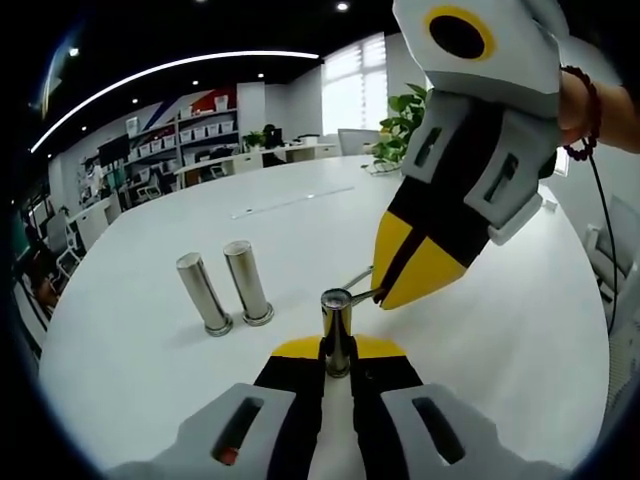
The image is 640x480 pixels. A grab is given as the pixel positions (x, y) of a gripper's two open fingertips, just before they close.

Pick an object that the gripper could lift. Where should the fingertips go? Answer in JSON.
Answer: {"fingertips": [[184, 302], [222, 287]]}

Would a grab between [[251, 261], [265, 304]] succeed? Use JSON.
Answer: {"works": true}

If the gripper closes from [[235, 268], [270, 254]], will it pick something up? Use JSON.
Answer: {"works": false, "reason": "slips"}

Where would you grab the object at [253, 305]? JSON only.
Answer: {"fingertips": [[226, 289], [266, 273]]}

